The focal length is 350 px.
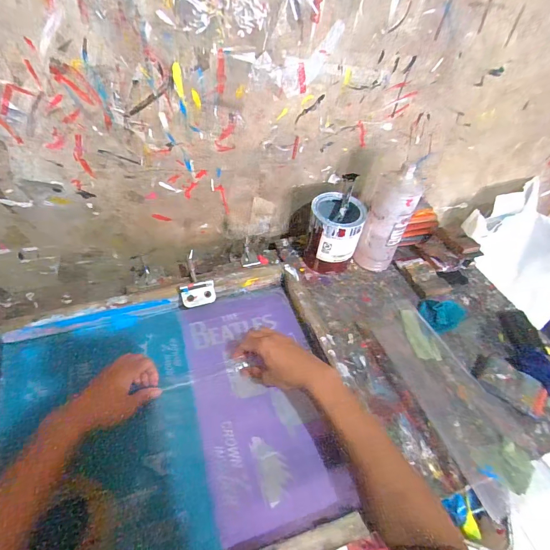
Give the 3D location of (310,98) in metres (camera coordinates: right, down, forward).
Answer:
(0.061, -0.305, 0.601)

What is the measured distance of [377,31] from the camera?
21.82 inches

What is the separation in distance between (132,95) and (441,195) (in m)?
0.77

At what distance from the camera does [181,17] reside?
1.518 ft

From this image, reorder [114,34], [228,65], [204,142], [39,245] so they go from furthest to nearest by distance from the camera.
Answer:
1. [39,245]
2. [204,142]
3. [228,65]
4. [114,34]

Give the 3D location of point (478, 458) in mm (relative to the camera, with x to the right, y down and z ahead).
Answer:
(307, 277, 523)

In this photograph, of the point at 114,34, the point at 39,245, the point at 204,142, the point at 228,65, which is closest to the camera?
the point at 114,34

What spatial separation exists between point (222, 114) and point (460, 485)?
26.37 inches

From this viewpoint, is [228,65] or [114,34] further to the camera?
[228,65]

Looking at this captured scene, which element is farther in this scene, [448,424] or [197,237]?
[197,237]

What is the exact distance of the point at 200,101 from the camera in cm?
54.8

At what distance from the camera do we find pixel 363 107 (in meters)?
0.65

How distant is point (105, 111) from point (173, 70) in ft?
0.39

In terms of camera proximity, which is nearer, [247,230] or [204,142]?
[204,142]

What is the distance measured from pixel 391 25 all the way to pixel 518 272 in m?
0.82

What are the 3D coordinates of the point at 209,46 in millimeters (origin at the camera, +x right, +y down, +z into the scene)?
(-94, -328, 497)

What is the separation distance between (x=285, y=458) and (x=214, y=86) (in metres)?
0.57

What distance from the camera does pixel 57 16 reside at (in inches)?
16.78

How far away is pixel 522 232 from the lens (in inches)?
38.10

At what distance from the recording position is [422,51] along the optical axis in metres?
0.59

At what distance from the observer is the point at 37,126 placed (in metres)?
0.51

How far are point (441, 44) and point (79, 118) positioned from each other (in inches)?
23.87

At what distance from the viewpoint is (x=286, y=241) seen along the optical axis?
793 millimetres
